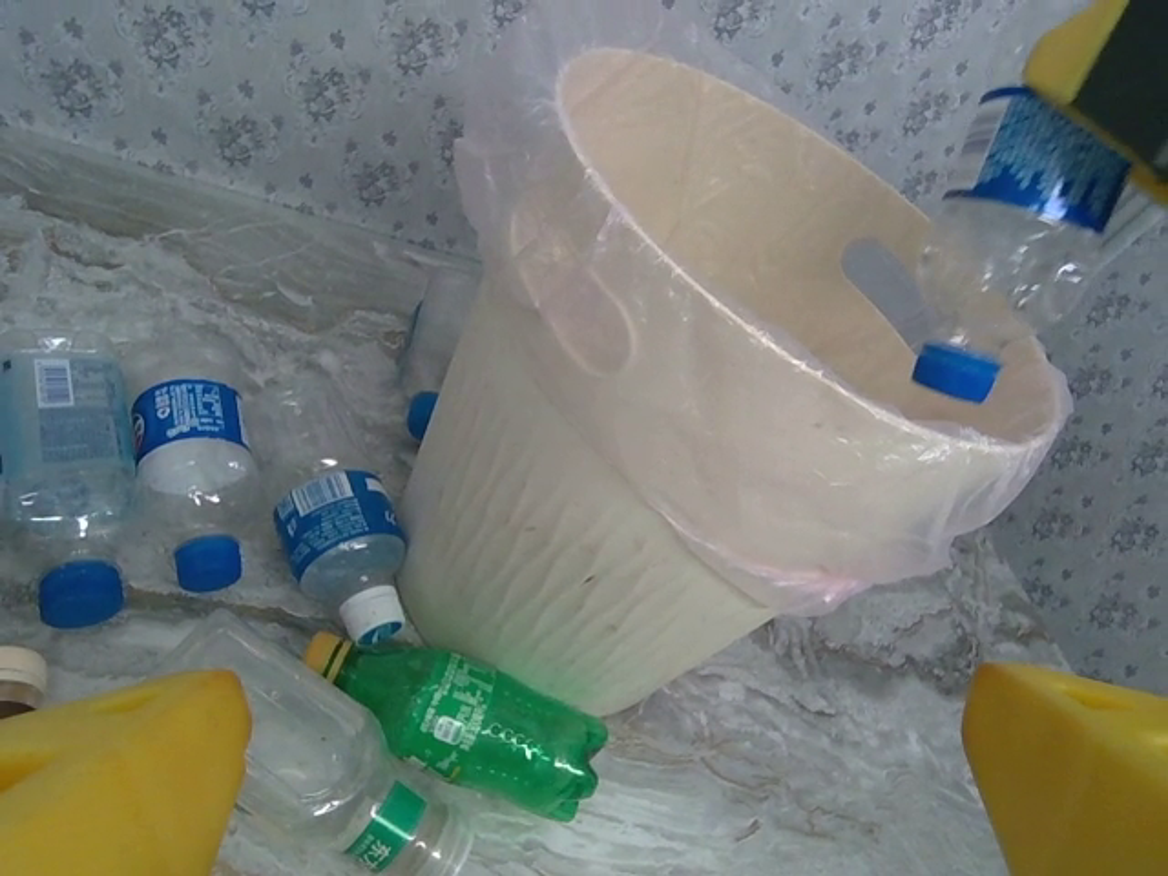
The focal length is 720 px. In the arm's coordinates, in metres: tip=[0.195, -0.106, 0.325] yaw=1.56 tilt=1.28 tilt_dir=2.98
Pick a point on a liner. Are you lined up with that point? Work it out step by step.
Liner: pixel (530, 110)
Spot straight below the gripper: below the picture
Offset right in the picture ~ -0.022 m
Offset up in the picture ~ 0.223 m
Picture right, in the arm's axes = (cos(yaw), sin(yaw)) = (cos(1.56), sin(1.56)) = (0.011, 1.000)
Picture up, in the arm's axes = (-sin(yaw), cos(yaw)) = (-1.000, 0.011)
Move = offset right * picture right + offset up * picture up = -0.022 * (0.011, 1.000) + 0.223 * (-1.000, 0.011) = (-0.223, -0.020) m
Target = tip + move = (0.195, -0.106) + (-0.223, -0.020) = (-0.028, -0.126) m
Length of the move = sqrt((-0.223)**2 + (-0.020)**2) = 0.224 m
Lined up (within 0.02 m)? 0.224 >= 0.02, so no
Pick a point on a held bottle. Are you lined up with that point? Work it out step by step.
Held bottle: pixel (1032, 183)
Spot straight below the gripper: below the picture
Offset right in the picture ~ 0.144 m
Offset up in the picture ~ 0.204 m
Picture right, in the arm's axes = (cos(yaw), sin(yaw)) = (cos(1.56), sin(1.56)) = (0.011, 1.000)
Picture up, in the arm's axes = (-sin(yaw), cos(yaw)) = (-1.000, 0.011)
Move = offset right * picture right + offset up * picture up = 0.144 * (0.011, 1.000) + 0.204 * (-1.000, 0.011) = (-0.202, 0.146) m
Target = tip + move = (0.195, -0.106) + (-0.202, 0.146) = (-0.007, 0.040) m
Length of the move = sqrt((-0.202)**2 + 0.146**2) = 0.249 m
Lined up (within 0.02 m)? 0.249 >= 0.02, so no
